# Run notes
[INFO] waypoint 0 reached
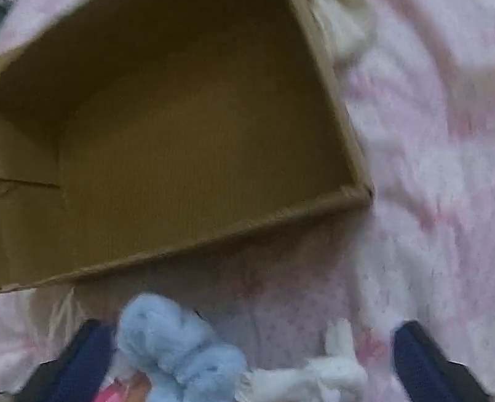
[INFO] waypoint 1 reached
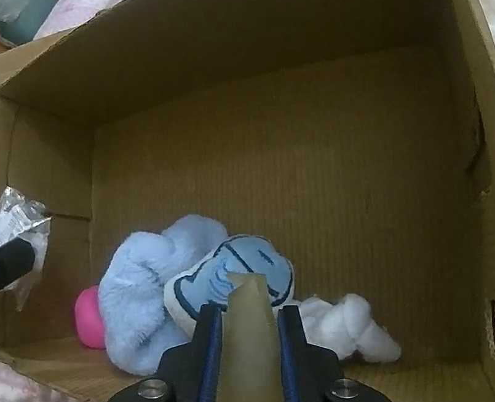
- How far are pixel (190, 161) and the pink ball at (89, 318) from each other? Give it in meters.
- They're about 0.125 meters apart.
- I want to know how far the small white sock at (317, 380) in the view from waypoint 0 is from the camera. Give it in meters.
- It's about 0.170 meters away.
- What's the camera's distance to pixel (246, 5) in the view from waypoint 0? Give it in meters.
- Around 0.277 meters.
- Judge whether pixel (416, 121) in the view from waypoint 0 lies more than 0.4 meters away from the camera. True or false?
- false
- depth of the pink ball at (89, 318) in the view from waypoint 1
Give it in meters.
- Roughly 0.223 meters.
